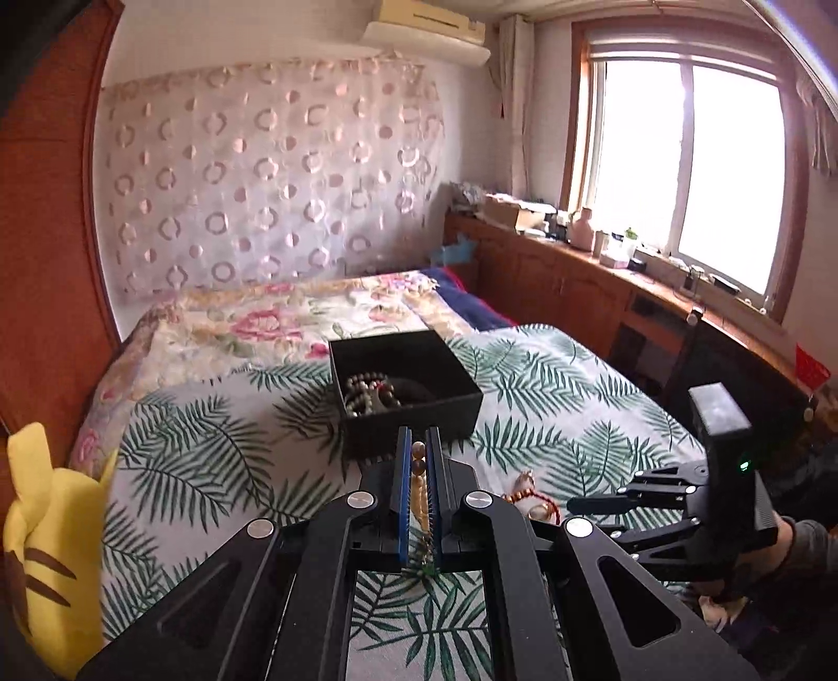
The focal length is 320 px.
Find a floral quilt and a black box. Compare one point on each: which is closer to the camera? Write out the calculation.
Floral quilt: pixel (216, 454), depth ≈ 26.2 cm
Black box: pixel (420, 355), depth ≈ 39.1 cm
Compare the depths: 26.2 < 39.1
Answer: floral quilt
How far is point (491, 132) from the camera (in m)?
2.004
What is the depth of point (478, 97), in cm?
180.5
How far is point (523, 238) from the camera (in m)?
1.649
